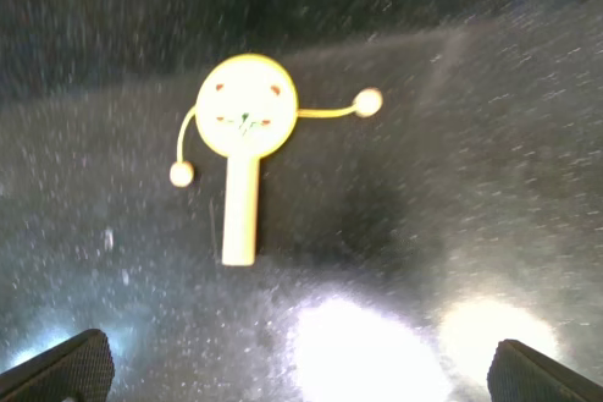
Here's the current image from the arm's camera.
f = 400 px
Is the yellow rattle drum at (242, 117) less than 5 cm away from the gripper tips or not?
no

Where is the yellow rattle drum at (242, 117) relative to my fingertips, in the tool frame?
left: 3.1 cm, up: 2.5 cm, forward: 11.9 cm

